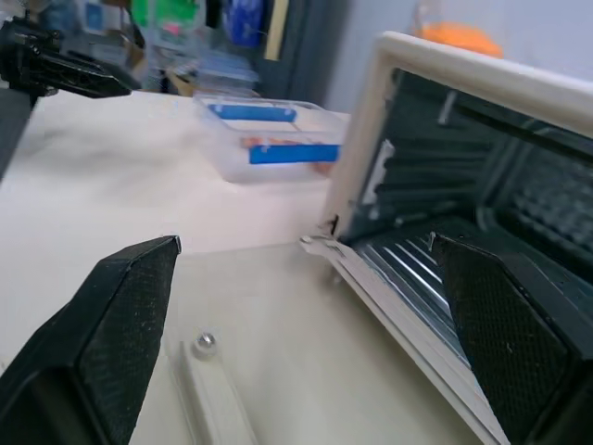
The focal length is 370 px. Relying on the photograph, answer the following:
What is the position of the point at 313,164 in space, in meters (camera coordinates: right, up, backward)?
(0.029, 0.077, -0.495)

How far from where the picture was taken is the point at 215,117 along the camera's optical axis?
421 mm

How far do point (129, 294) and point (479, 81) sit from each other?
7.72 inches

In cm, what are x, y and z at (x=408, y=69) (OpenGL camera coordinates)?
(7.2, 9.5, -22.7)

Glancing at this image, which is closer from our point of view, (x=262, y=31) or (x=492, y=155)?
(x=492, y=155)

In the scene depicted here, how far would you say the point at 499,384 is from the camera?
7.1 cm

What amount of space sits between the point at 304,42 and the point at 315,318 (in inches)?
33.46

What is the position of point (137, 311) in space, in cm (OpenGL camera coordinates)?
(-3.1, -1.8, -7.3)

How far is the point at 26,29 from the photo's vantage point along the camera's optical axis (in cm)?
31.2

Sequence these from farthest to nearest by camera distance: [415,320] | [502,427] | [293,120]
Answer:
[293,120] > [415,320] > [502,427]

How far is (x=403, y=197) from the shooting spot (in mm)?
314

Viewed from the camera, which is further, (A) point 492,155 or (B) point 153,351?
(A) point 492,155

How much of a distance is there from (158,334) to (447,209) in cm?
34.5

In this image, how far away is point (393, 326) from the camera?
0.229 meters

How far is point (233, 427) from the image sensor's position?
164 mm

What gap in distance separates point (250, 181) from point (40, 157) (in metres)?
0.221

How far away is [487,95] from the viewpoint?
18.9 cm

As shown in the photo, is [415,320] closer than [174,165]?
Yes

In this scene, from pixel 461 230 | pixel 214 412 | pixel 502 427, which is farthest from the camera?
pixel 461 230

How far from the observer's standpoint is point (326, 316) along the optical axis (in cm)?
28.0

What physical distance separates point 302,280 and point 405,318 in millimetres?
99

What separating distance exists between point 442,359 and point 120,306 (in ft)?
0.647

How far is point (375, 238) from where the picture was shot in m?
0.306
